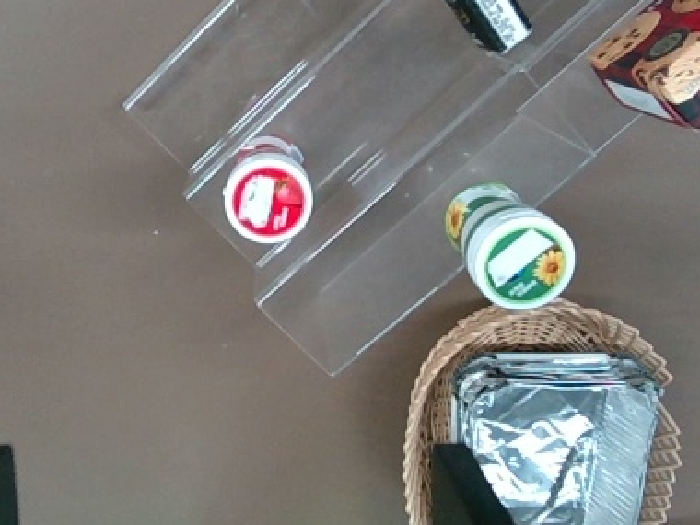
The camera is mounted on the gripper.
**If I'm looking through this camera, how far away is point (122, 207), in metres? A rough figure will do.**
0.58

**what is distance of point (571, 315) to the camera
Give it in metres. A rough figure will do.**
0.62

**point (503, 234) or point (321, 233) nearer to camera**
point (503, 234)

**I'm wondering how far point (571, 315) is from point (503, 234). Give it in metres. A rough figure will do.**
0.27

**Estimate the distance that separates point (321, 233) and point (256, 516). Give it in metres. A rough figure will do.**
0.30

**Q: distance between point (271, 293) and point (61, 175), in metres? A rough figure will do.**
0.20

